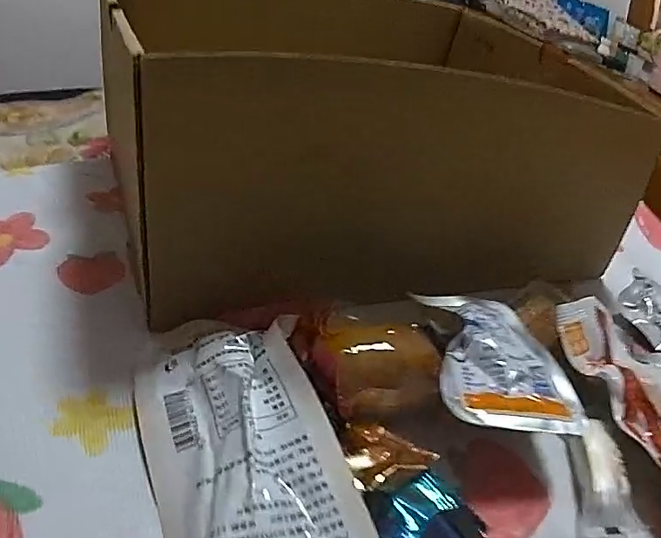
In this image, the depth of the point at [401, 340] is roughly 20.3 cm.
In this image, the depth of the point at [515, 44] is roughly 38.9 cm.
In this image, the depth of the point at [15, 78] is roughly 165.4 cm.
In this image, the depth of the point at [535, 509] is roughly 19.1 cm.
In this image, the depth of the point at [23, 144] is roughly 93.1 cm.
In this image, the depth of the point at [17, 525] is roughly 14.0 cm.
